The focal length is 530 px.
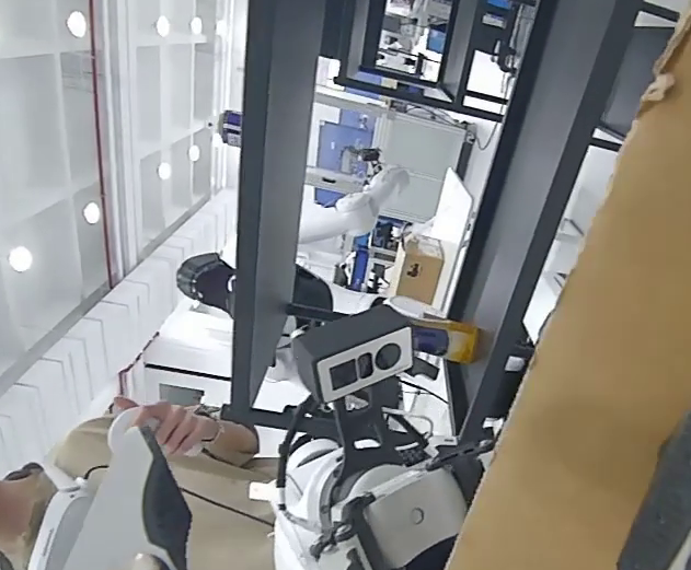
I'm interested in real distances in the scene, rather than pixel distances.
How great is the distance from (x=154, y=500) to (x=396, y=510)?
0.187 meters

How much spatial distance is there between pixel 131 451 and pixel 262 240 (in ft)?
1.716

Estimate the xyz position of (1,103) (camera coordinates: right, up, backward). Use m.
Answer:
(-2.399, 1.247, -4.287)

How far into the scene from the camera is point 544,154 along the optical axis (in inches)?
23.43

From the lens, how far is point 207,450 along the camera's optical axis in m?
0.911

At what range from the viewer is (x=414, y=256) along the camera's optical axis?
1713mm

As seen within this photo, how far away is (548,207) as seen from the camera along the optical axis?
22.07 inches

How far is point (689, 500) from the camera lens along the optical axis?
0.072 meters

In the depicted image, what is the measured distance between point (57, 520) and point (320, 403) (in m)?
0.689

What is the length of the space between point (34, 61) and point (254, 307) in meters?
4.739

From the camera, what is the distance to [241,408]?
71.1 cm

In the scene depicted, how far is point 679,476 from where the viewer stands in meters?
0.077

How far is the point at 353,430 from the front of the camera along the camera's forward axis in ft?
1.074

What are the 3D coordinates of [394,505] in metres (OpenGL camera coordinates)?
(0.022, -0.115, -0.261)

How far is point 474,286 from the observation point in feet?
2.831

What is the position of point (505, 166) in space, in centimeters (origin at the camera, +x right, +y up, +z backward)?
(22.6, 16.8, -77.6)

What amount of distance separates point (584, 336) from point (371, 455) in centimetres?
23.1
